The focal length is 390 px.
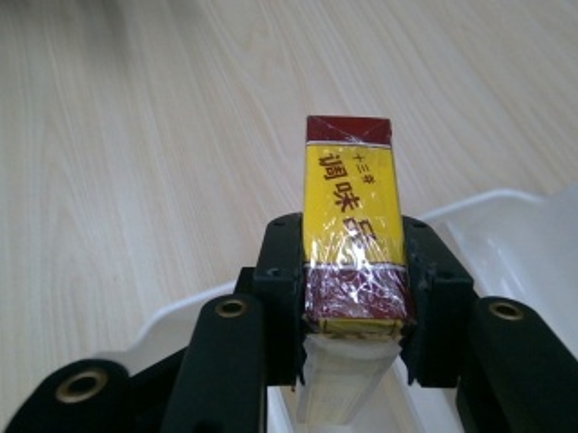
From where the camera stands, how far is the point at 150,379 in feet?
0.207

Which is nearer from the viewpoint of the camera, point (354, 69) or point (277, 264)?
point (277, 264)

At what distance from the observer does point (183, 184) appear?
11.16 inches

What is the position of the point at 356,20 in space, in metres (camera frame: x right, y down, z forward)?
(0.060, -0.173, 0.342)

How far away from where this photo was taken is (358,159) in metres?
0.102

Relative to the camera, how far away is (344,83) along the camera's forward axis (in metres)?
0.314

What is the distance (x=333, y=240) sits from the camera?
8.7 cm

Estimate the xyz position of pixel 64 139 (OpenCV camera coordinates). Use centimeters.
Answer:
(-17.1, -5.9, 30.5)

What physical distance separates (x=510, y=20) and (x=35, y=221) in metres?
0.413

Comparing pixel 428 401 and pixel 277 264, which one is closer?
pixel 277 264

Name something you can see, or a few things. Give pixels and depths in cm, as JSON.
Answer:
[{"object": "box", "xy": [349, 181], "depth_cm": 9.6}]

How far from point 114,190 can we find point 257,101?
12.5cm

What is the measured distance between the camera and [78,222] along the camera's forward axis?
276 mm

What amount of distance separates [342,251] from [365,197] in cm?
1.6

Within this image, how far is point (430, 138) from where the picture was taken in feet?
0.948

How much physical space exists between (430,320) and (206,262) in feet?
0.666

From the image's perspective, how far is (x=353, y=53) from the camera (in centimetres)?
32.7

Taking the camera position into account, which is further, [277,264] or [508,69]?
[508,69]
